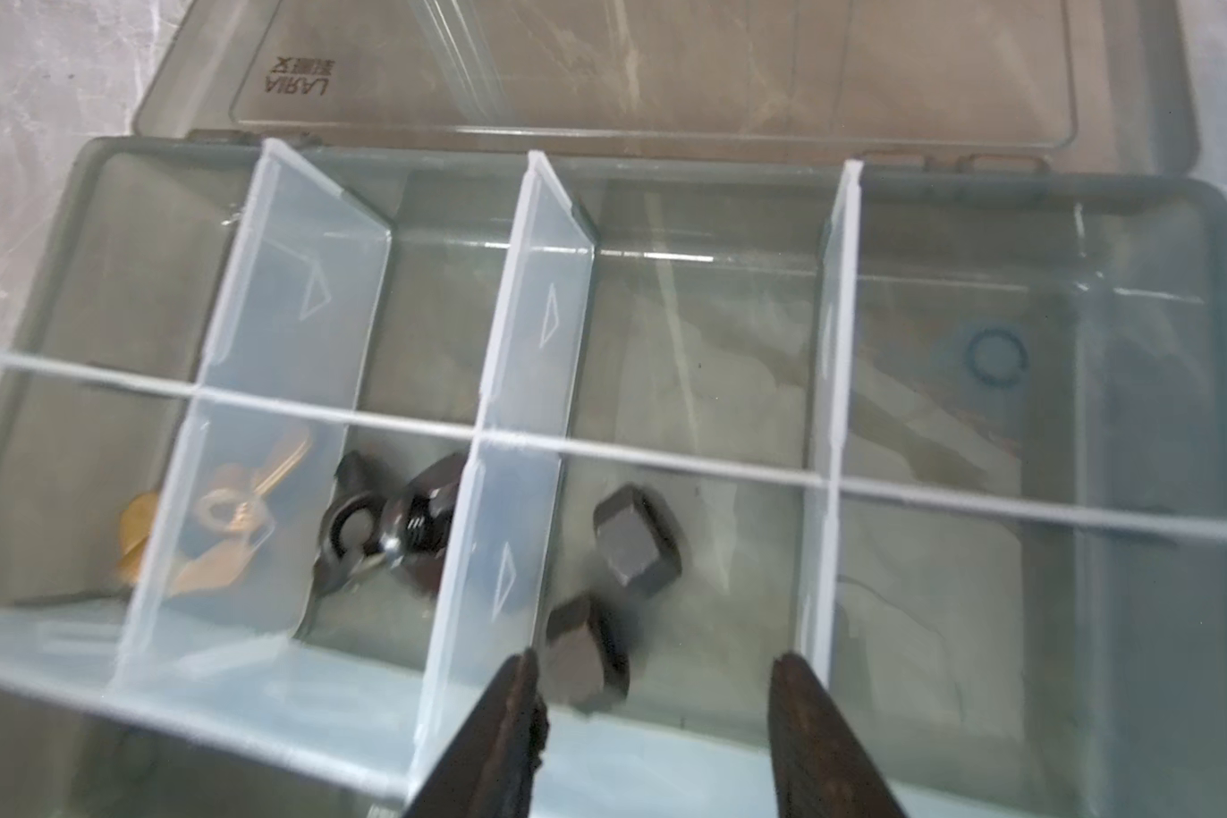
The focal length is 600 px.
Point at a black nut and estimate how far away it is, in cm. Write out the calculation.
Location: (633, 540)
Edges: (605, 497), (662, 588)
Apparent size = sqrt((662 - 605)^2 + (588 - 497)^2) = 107 px
Real size ≈ 2.6 cm
Distance = focal length * real size / apparent size = 600 * 2.6 / 107 = 14.6 cm
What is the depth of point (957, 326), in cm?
16.8
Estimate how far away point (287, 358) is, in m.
0.167
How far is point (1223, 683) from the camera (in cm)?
10.8
